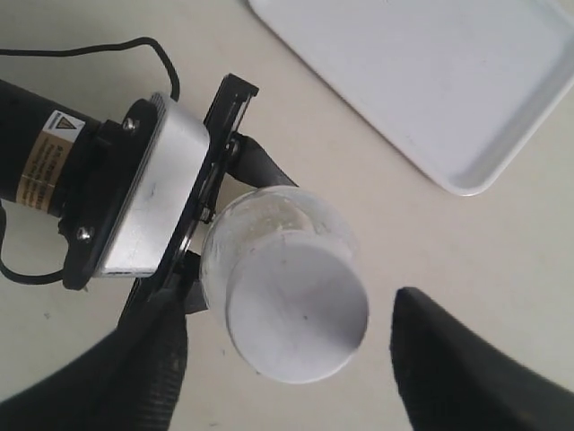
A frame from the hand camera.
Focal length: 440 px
The bottle cap at column 296, row 310 sits 0.6 cm from the gripper's fingertips.
